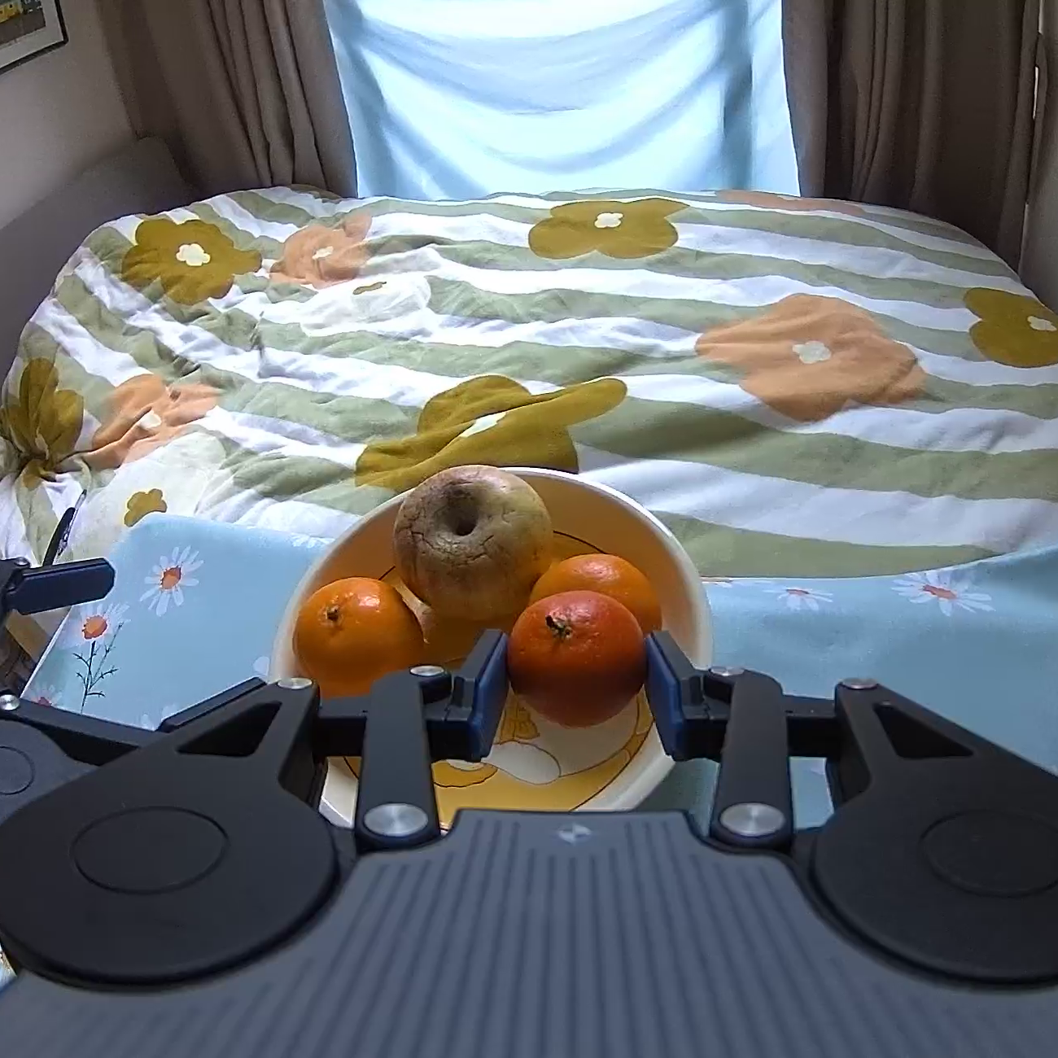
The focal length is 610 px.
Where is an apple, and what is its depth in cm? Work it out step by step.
Pixel: (472, 531)
Endpoints: (394, 543), (552, 543)
Span in pixels = 552 - 394 = 158 px
Actual span ≈ 7.0 cm
Distance from the camera = focal length · actual span / span in pixels = 610 · 7.0 / 158 = 27.0 cm
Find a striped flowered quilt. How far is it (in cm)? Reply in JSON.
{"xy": [819, 387], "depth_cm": 64.7}
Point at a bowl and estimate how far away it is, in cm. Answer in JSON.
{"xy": [544, 766], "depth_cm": 23.8}
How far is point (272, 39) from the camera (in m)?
1.00
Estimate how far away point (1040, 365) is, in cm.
62.0
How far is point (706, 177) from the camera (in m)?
1.30
